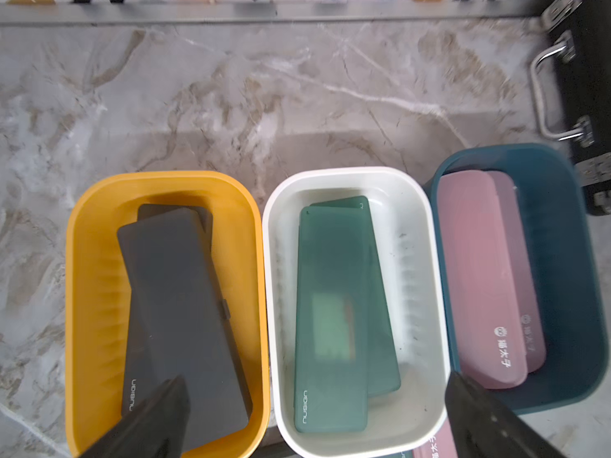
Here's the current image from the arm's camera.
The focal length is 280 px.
Which of the blue bin seen at column 595, row 296 or the yellow bin seen at column 76, row 302 is nearest the gripper's fingertips?
a. the yellow bin
b. the blue bin

a

Compared with the jaws, is the white bin seen at column 271, row 276 on the left or the right?
a. right
b. left

b

From where this photo was taken, how far away is the white bin seen at column 271, row 276?
a. 24.9 cm
b. 54.8 cm

a

